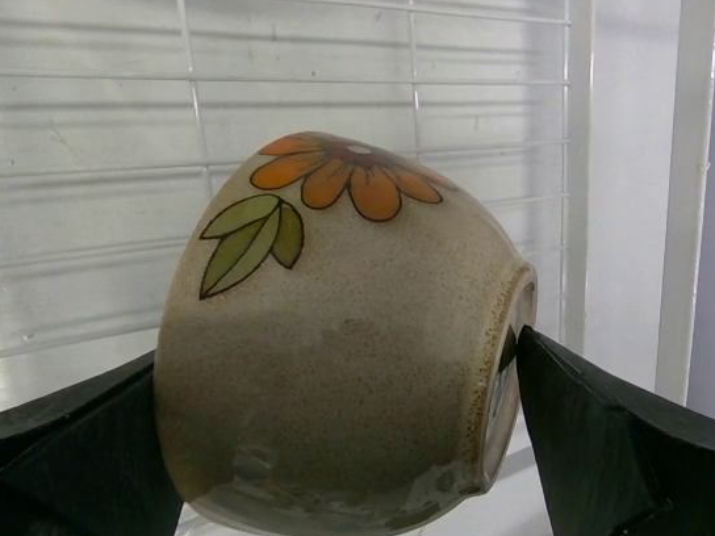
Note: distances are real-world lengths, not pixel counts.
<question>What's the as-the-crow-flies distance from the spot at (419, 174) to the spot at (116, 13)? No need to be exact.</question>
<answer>The real-world distance between the spot at (419, 174) and the spot at (116, 13) is approximately 141 millimetres.</answer>
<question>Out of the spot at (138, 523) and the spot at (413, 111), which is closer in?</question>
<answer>Between the spot at (138, 523) and the spot at (413, 111), the one that comes first in depth is the spot at (138, 523).</answer>
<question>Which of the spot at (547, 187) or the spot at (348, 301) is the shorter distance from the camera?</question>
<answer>Of the spot at (547, 187) and the spot at (348, 301), the one in front from the camera's view is the spot at (348, 301).</answer>
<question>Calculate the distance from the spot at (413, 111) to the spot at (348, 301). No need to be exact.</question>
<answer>The estimated distance from the spot at (348, 301) to the spot at (413, 111) is 176 millimetres.</answer>
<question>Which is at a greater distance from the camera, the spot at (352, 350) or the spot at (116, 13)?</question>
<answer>Ranking the spot at (352, 350) and the spot at (116, 13) by depth, the farther comes out as the spot at (116, 13).</answer>
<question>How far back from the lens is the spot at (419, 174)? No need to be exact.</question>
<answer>The spot at (419, 174) appears at a camera distance of 126 millimetres.</answer>
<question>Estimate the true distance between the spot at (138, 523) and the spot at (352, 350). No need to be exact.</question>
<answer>Straight-line distance, the spot at (138, 523) to the spot at (352, 350): 56 millimetres.</answer>
